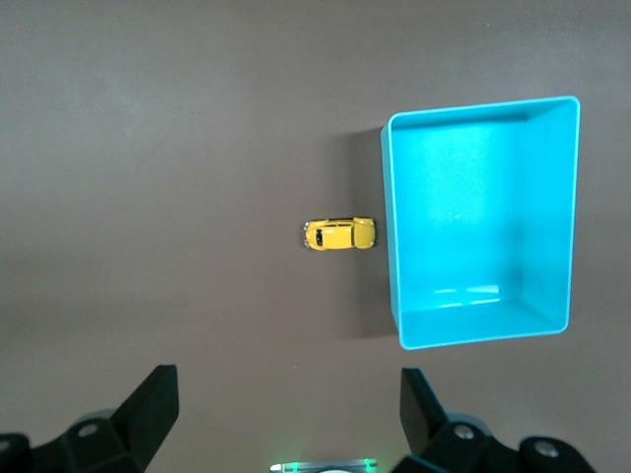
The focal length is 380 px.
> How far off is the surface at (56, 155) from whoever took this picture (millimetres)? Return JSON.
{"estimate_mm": 560}
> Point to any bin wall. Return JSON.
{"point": [391, 232]}
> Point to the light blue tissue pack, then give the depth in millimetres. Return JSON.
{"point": null, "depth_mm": null}
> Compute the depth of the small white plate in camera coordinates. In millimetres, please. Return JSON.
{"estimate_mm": null}
